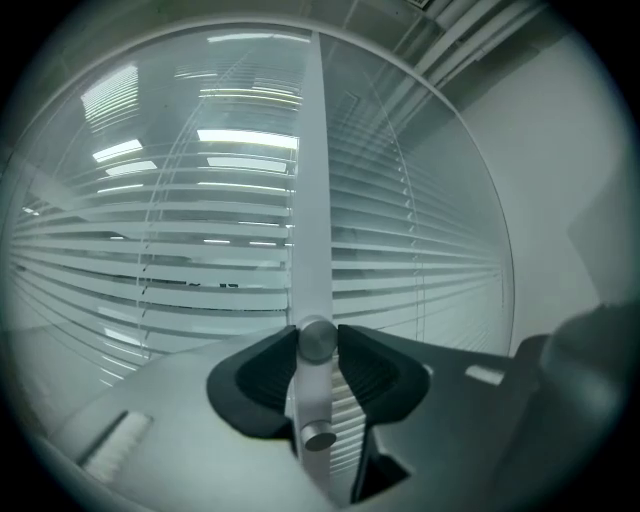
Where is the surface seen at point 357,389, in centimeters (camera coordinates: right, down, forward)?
(2.3, 8.1, 7.1)

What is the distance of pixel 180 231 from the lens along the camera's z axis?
0.109 metres

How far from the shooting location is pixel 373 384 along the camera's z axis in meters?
0.061

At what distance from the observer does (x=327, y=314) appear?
0.108 meters

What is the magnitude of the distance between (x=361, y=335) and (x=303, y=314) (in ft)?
0.146

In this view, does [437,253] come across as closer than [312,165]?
No

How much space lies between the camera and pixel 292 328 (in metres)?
0.097

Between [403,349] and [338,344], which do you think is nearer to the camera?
[403,349]

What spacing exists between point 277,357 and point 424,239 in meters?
0.247

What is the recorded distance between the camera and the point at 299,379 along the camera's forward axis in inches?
3.85

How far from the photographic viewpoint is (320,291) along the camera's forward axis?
0.361 ft

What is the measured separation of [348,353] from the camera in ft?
0.290

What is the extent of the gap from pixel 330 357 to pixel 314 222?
105 mm

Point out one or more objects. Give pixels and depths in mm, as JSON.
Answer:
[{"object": "white frame post", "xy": [312, 181], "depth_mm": 119}]

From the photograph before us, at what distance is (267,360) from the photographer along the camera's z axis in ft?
0.214

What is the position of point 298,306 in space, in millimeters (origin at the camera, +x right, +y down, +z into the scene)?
(-16, 38, 106)

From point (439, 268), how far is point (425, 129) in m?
0.366

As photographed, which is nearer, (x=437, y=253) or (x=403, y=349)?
(x=403, y=349)
